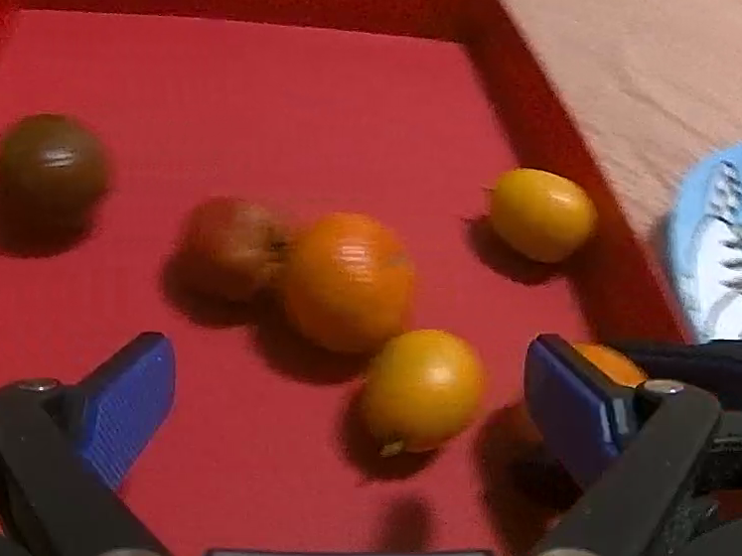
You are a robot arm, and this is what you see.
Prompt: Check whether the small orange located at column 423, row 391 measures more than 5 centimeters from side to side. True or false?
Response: false

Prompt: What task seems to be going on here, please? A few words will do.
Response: Picking up small round fruits

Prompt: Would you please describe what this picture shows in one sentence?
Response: Several round fruit-like items in orange, yellow, reddish and brown tones sit in a red tray, with a gripper's two blue-padded fingers reaching in from the bottom.

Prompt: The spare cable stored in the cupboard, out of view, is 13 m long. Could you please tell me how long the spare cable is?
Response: The spare cable is 13 m long.

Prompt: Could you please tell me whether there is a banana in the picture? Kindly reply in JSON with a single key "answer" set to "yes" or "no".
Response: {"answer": "no"}

